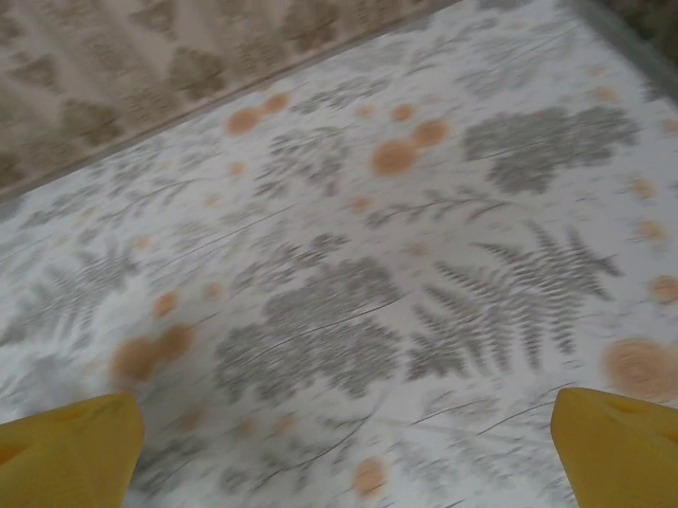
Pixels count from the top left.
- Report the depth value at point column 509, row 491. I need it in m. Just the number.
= 0.232
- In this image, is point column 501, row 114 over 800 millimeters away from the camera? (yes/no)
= No.
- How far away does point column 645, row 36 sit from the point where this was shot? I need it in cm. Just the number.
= 39.8
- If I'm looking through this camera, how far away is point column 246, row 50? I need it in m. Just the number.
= 0.460
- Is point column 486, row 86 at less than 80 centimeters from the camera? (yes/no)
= Yes.
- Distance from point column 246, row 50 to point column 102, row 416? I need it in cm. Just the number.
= 46.4
